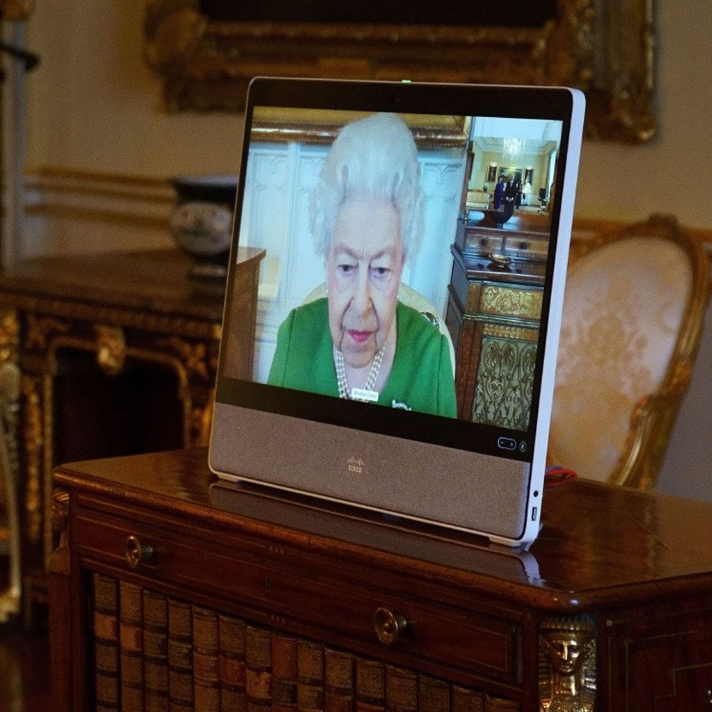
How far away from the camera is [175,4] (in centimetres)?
404

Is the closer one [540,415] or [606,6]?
[540,415]

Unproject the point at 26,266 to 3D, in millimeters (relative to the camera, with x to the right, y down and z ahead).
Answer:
(-915, -248, 3885)

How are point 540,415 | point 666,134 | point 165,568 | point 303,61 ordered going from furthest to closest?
1. point 303,61
2. point 666,134
3. point 165,568
4. point 540,415

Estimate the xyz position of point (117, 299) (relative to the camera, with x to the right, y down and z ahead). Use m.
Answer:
(-0.58, -0.14, 3.42)

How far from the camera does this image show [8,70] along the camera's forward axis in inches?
182

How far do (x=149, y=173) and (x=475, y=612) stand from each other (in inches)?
119

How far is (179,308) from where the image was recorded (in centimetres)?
328

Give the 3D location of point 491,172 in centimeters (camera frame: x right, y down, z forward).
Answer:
(17, -23, 175)

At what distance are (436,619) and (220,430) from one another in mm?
514

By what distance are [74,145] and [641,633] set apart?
3.46 m

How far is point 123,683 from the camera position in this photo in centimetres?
209

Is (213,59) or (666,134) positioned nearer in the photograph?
(666,134)

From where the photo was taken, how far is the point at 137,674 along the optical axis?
206 centimetres

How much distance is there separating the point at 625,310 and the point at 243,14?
1.63 m

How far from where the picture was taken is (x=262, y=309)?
2002 mm

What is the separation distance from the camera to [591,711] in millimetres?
1549

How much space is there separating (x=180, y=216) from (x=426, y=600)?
6.63 ft

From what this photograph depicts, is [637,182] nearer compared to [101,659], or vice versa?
[101,659]

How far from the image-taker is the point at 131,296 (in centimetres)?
339

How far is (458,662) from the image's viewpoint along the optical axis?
1.66 meters

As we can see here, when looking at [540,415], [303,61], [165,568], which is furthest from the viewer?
[303,61]

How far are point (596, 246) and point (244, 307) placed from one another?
115 cm
